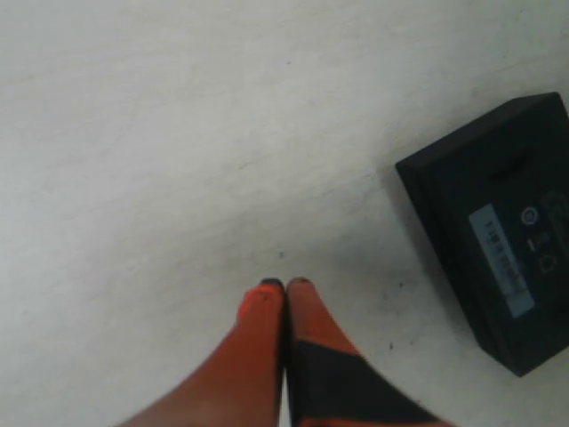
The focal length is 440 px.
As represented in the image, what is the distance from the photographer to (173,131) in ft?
0.485

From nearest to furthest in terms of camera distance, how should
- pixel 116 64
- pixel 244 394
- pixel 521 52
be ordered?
pixel 244 394 → pixel 116 64 → pixel 521 52

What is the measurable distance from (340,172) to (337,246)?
28 millimetres

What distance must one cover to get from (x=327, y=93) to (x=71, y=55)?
0.279ft

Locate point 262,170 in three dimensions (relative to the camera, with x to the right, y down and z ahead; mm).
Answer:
(-7, -8, 154)

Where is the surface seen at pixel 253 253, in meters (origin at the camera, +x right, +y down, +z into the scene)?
(-0.010, 0.021, 0.156)

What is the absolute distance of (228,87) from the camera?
150mm

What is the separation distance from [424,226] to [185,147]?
91 millimetres

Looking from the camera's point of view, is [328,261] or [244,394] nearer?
[244,394]

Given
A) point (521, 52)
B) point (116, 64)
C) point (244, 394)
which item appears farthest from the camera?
point (521, 52)

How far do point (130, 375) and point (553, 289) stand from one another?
145 millimetres

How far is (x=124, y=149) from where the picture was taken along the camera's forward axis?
0.146 m

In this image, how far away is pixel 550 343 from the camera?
0.149 meters

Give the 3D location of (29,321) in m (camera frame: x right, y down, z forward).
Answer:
(-0.083, 0.042, 0.144)

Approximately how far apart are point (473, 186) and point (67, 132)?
13.1 centimetres

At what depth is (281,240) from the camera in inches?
6.19

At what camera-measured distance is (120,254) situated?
0.485ft

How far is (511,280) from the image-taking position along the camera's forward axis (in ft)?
0.473

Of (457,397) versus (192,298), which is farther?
(457,397)

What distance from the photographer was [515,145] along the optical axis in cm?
14.1

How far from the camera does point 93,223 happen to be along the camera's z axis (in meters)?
0.146

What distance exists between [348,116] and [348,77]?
0.014 meters
